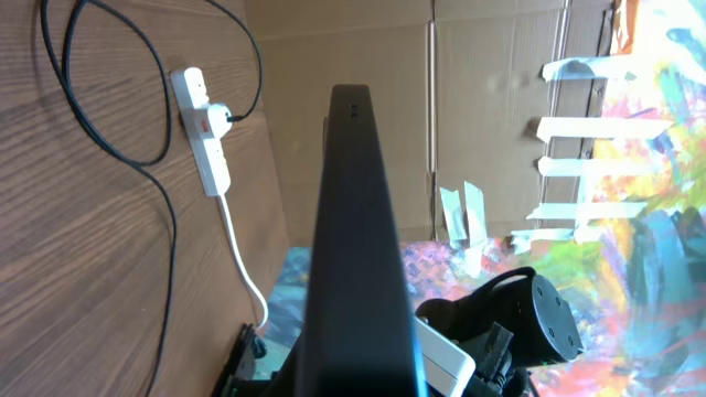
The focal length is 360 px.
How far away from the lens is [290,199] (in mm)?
1058

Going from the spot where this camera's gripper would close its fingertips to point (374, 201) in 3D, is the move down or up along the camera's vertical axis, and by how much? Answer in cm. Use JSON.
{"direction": "up", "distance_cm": 3.3}

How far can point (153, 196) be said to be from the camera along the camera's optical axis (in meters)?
0.473

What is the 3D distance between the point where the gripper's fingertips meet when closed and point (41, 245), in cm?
35.2

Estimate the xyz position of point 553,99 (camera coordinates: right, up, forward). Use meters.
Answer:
(0.500, 0.250, 0.894)

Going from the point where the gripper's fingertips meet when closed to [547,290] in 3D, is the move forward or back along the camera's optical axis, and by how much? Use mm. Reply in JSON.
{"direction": "forward", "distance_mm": 154}

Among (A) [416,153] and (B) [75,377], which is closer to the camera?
(B) [75,377]

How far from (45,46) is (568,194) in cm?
112.8

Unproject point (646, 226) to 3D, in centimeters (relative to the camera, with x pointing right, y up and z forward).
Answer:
(86.0, -8.0, 104.2)

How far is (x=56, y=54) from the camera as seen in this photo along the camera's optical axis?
0.343 meters

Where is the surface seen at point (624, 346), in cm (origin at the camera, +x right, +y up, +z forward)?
(92.8, -50.6, 121.5)

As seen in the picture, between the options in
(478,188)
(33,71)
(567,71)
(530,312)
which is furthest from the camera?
(478,188)

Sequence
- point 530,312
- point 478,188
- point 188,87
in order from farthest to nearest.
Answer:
1. point 478,188
2. point 188,87
3. point 530,312

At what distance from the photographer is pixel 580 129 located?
0.924m

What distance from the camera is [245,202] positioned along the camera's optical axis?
0.783 metres

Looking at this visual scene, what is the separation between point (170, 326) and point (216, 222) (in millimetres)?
205

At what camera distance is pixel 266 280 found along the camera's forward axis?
87.5 centimetres

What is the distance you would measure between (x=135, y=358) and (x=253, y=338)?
27.8 cm

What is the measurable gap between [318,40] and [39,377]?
2.646ft

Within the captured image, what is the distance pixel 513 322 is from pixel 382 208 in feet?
0.645

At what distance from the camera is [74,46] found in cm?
36.5

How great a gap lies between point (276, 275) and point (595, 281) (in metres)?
0.984

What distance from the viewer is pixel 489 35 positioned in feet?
2.758

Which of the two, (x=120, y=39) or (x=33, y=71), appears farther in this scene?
(x=120, y=39)

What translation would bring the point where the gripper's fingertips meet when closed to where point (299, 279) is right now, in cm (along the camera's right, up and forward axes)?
(-18.0, -23.2, 109.2)

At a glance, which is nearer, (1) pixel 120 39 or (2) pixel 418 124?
(1) pixel 120 39

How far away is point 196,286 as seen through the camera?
22.16 inches
